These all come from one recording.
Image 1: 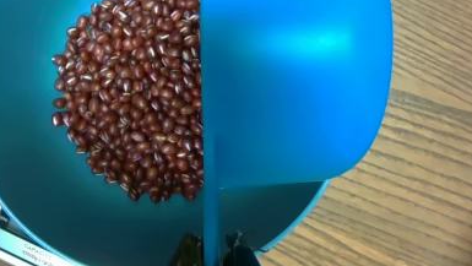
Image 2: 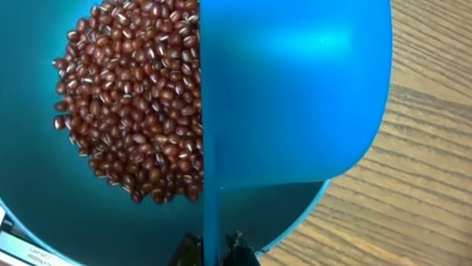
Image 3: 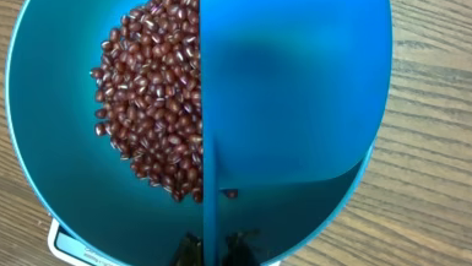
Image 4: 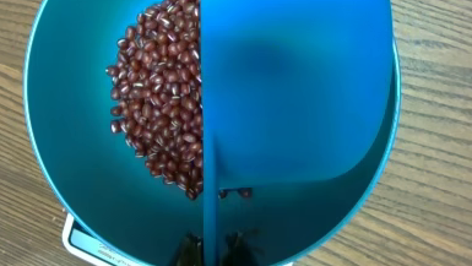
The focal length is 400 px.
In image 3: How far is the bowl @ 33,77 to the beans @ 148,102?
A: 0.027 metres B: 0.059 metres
B

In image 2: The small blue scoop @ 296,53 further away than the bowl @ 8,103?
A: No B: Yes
A

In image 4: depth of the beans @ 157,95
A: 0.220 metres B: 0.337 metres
A

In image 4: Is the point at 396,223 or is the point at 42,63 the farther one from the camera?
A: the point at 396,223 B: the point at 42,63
A

